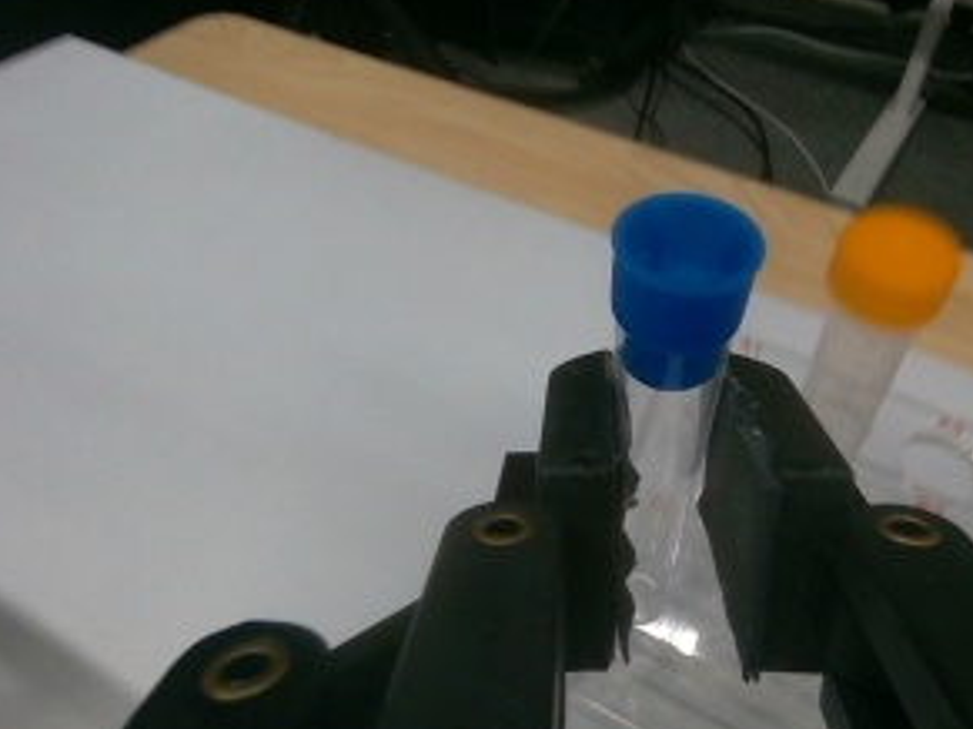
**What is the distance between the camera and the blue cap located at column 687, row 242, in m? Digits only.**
0.067

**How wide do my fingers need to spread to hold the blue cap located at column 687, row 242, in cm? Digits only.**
1.2

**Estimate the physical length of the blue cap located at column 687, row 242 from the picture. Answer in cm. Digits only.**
1.9

